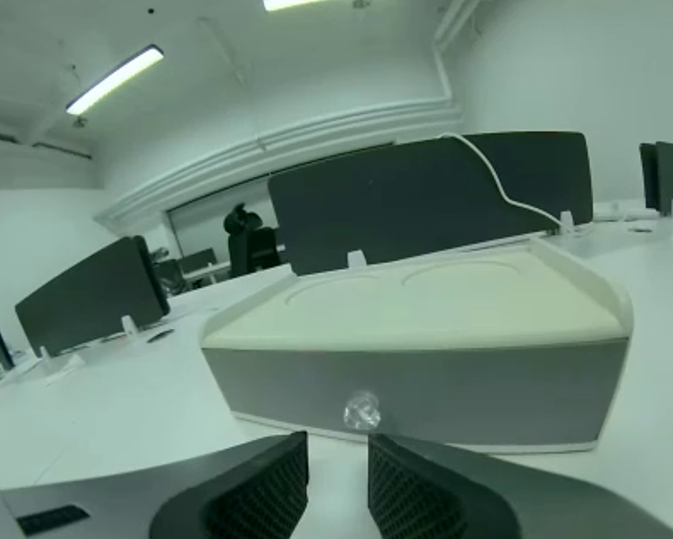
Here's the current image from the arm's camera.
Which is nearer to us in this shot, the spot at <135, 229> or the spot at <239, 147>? spot at <239, 147>
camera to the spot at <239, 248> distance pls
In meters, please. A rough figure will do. 1.5
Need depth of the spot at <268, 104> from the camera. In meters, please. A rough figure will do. 3.1
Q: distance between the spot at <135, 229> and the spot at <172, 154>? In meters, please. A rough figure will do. 1.3
